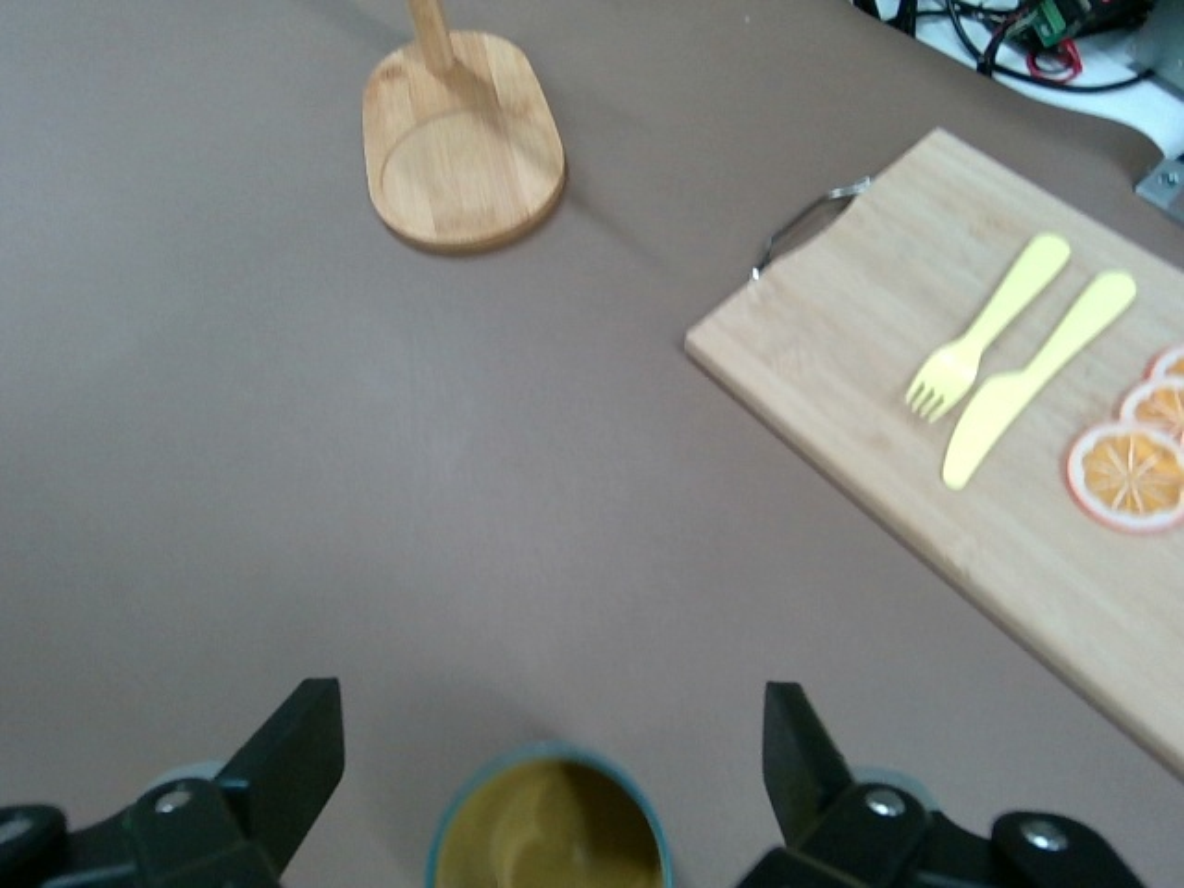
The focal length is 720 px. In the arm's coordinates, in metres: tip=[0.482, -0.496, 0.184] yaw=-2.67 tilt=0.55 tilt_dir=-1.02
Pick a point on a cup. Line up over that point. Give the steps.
Cup: pixel (548, 818)
Where the gripper would land: (591, 756)
Error right in the image ≈ -0.019 m
Error up in the image ≈ -0.021 m
Image right, in the arm's axes = (cos(yaw), sin(yaw)) = (cos(-2.67), sin(-2.67)) = (-0.891, -0.454)
Image up, in the arm's axes = (-sin(yaw), cos(yaw)) = (0.454, -0.891)
Move = error right · image right + error up · image up = -0.019 · (-0.891, -0.454) + (-0.021) · (0.454, -0.891) = (0.007, 0.027) m
Goal = tip + move = (0.482, -0.496) + (0.007, 0.027) = (0.489, -0.469) m
Length of the move = √(0.007² + 0.027²) = 0.028 m
Lined up before the move (within 0.02 m)? 0.028 ≥ 0.02, so no
